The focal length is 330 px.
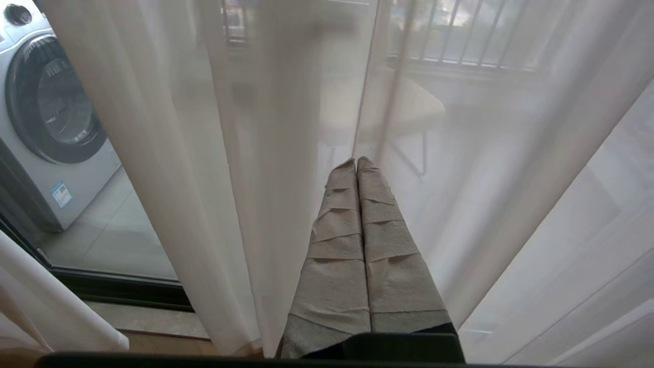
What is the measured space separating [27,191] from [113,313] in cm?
52.9

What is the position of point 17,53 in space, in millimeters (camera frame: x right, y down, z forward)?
(-995, -441, 1055)

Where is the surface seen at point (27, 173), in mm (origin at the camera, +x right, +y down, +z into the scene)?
(-1053, -62, 1152)

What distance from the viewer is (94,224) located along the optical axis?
1.422 m

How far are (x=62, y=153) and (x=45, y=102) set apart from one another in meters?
0.196

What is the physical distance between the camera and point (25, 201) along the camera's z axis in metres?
1.171

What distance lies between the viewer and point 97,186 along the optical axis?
57.74 inches

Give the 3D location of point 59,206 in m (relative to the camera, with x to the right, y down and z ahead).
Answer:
(-1.054, 0.059, 1.288)

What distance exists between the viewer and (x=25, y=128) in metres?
1.109

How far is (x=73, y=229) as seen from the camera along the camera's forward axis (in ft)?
4.565

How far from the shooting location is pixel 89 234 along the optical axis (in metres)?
1.389

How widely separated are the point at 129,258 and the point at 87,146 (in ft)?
1.616

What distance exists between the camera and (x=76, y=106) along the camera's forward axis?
1.284m

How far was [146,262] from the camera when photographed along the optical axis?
4.305 ft

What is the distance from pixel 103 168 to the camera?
1.479 metres
